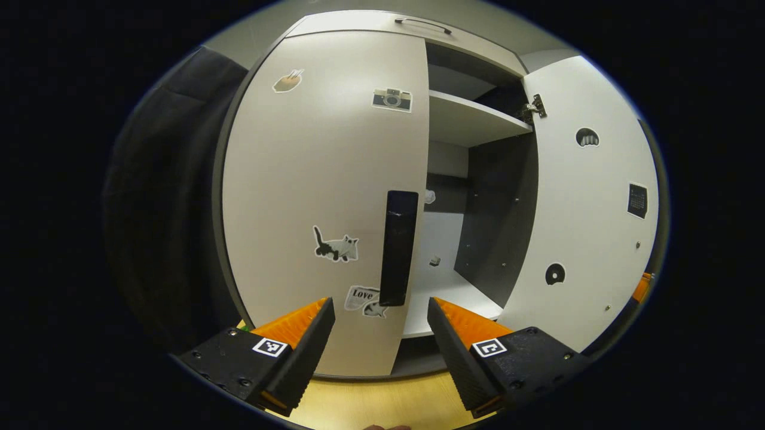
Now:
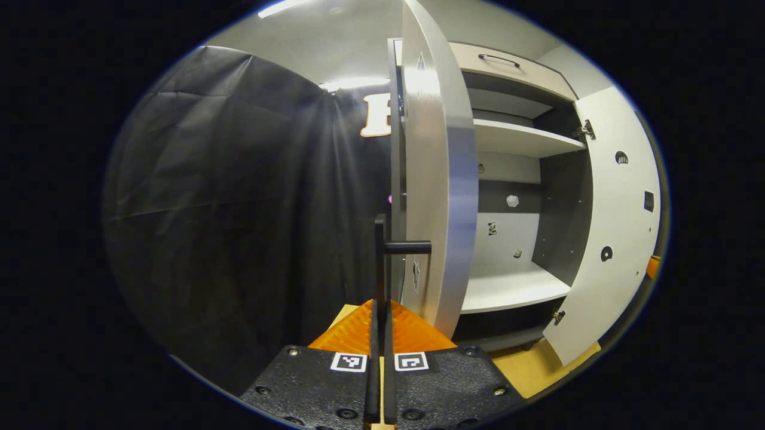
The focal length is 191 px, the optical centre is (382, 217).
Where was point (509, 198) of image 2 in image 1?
[426, 193]
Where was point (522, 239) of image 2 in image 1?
[440, 244]
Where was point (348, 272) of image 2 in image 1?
hidden
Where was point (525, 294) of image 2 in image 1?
hidden
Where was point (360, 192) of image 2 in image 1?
hidden
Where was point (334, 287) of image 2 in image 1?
hidden
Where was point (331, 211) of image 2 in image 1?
hidden
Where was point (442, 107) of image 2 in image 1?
moved
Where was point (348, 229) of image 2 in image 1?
hidden
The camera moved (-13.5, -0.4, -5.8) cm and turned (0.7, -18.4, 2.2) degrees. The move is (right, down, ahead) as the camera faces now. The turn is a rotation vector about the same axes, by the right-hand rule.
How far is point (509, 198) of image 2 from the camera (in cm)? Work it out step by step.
Same point in image 1: (426, 193)
Lens distortion: too large to triangulate
Depth: about 50.2 cm
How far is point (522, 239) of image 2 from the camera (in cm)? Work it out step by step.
Same point in image 1: (440, 244)
Lens distortion: too large to triangulate
Depth: about 51.6 cm
